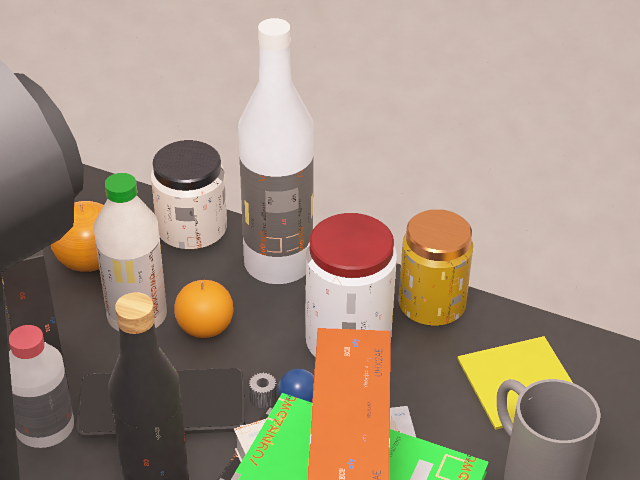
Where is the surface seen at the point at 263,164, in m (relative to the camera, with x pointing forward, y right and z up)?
(1.245, -0.056, 0.075)

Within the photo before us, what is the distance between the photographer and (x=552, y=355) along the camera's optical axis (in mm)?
1275

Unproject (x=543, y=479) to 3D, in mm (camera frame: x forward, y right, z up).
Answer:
(1103, 197, -211)

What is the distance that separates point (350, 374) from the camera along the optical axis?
1.035 meters

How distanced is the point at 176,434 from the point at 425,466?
0.717 ft

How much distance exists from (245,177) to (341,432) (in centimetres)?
36.9

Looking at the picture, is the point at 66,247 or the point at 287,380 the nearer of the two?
the point at 287,380

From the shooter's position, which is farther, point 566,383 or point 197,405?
point 197,405

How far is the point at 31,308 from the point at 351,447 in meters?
0.353

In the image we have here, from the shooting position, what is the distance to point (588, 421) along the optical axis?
1.118m

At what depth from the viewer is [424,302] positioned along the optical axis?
1.282 metres

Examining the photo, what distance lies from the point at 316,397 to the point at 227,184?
1.622 metres

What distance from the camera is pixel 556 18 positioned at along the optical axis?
3099 mm

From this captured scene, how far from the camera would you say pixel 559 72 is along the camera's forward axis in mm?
2925

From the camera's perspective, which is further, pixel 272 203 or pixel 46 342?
pixel 272 203

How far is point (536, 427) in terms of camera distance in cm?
116.0

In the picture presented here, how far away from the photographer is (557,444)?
106.8cm

